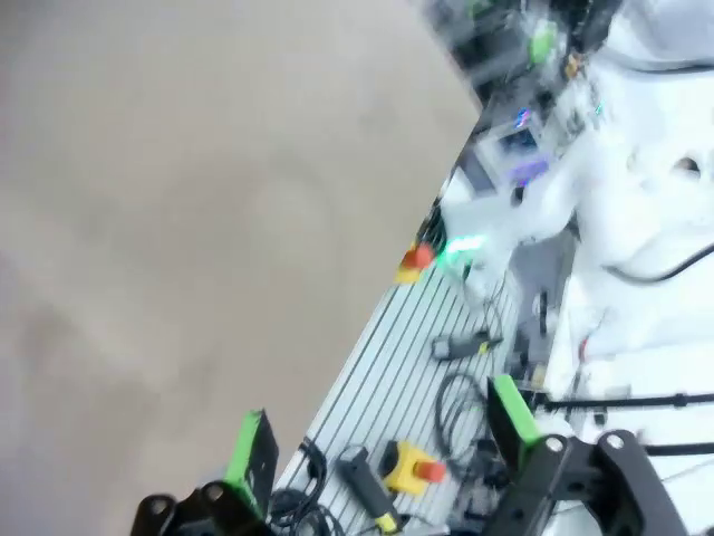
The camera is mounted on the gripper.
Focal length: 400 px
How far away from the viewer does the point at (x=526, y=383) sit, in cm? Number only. 109.1
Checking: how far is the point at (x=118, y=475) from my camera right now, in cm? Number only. 29.2
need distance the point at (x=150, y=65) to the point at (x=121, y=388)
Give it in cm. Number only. 32.4
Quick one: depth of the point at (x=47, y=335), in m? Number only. 0.265
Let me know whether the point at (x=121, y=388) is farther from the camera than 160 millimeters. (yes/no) yes
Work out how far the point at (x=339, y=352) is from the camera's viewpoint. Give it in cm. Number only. 49.5
